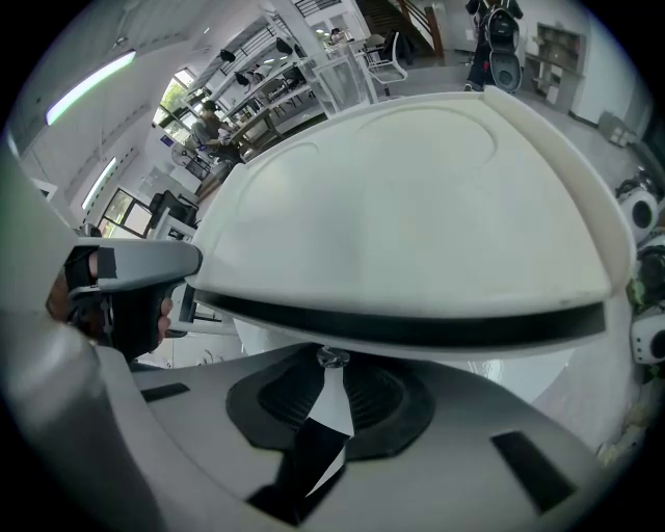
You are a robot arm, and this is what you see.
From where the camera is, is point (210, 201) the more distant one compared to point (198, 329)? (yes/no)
Yes
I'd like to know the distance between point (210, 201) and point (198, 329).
~390 cm
